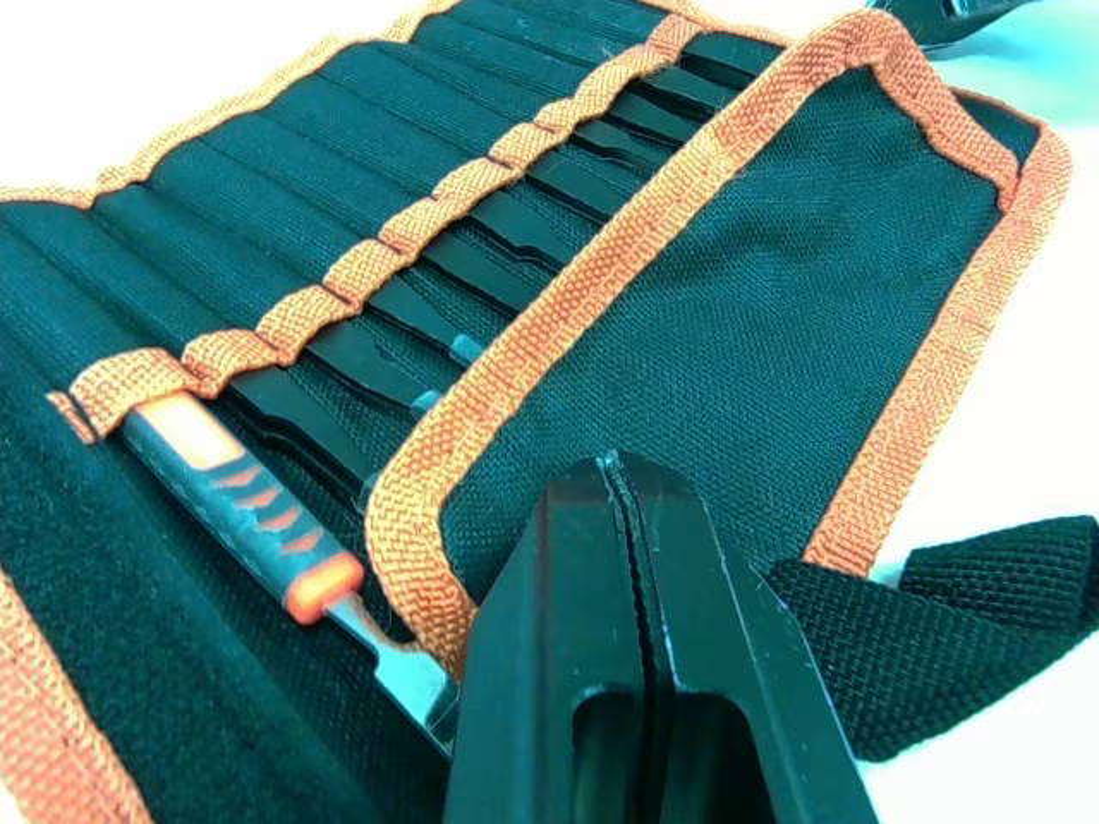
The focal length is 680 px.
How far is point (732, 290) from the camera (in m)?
0.12
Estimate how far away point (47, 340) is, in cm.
10.4
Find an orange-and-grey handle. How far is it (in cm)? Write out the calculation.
Pixel: (258, 519)
Endpoints: (213, 531), (272, 474)
Apparent span = sqrt((272 - 213)^2 + (531 - 474)^2) = 82 px
Physical span ≈ 1.1 cm
Depth = focal length * physical span / apparent span = 680 * 1.1 / 82 = 9.1 cm
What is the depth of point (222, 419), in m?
0.11
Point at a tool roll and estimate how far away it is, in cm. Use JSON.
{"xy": [505, 241], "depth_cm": 13.3}
